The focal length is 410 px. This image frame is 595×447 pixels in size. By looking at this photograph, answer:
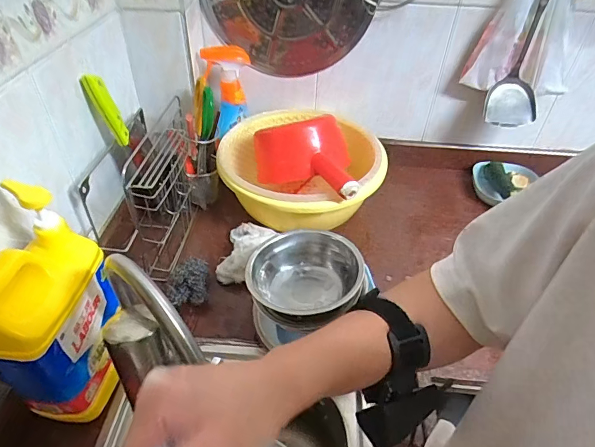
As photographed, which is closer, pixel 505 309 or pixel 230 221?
pixel 505 309

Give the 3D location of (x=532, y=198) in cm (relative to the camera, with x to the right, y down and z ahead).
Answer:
(17.9, -1.9, 31.2)

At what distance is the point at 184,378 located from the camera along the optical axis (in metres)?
0.228

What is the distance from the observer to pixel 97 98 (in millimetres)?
617

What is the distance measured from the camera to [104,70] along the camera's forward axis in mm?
687

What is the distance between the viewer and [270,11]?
2.515 ft

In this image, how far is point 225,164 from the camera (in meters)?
0.759

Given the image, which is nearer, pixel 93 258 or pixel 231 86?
pixel 93 258

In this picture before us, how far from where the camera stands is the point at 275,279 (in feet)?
1.908

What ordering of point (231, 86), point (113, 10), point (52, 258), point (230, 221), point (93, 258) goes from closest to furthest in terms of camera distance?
point (52, 258) → point (93, 258) → point (113, 10) → point (231, 86) → point (230, 221)

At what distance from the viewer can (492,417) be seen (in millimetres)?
310

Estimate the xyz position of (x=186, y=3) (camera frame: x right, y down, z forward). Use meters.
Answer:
(-0.189, -0.375, 0.693)

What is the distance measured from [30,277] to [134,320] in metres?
0.131

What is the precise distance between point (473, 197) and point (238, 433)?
0.823m

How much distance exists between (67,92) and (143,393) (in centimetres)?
52.6

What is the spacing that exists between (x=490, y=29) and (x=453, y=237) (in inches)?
15.36

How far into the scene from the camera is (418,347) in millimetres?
311

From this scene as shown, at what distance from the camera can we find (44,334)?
408 mm

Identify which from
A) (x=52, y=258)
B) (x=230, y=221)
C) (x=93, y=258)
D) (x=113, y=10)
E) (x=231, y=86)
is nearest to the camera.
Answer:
(x=52, y=258)

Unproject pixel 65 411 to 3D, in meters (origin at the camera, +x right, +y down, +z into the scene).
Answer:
(-0.281, 0.228, 0.496)

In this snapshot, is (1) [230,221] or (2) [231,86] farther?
(1) [230,221]

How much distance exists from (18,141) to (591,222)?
23.09 inches

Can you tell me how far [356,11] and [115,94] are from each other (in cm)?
46.1
